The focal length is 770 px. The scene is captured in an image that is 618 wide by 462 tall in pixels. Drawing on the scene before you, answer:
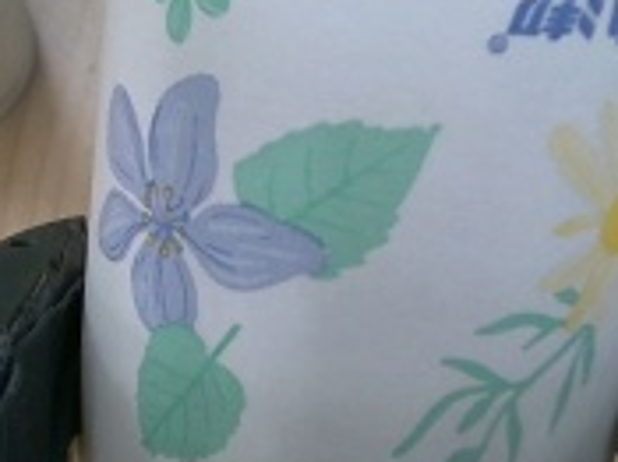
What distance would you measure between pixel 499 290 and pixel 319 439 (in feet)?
0.068

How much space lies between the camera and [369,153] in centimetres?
6.2

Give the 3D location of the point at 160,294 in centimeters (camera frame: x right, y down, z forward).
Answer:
(-1.4, 0.6, 7.1)

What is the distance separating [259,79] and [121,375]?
0.111ft

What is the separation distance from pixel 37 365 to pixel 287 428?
27mm

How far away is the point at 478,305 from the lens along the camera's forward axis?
0.219 feet

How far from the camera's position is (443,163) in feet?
0.206

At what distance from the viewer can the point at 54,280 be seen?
0.085 meters

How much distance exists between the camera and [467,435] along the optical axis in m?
0.070

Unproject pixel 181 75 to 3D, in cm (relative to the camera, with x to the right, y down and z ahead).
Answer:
(-1.1, -1.3, 6.5)

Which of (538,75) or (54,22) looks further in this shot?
(54,22)

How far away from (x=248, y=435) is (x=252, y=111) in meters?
0.030

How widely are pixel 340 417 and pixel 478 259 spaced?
19 mm

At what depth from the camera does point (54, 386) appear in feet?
0.270

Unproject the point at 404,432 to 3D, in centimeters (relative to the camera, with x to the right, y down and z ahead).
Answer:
(0.9, 1.8, 6.9)

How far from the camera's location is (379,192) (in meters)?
0.063

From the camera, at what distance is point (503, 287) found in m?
0.067

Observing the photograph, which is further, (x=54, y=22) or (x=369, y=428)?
(x=54, y=22)

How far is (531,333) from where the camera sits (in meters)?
0.069

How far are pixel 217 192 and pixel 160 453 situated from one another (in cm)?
2.8
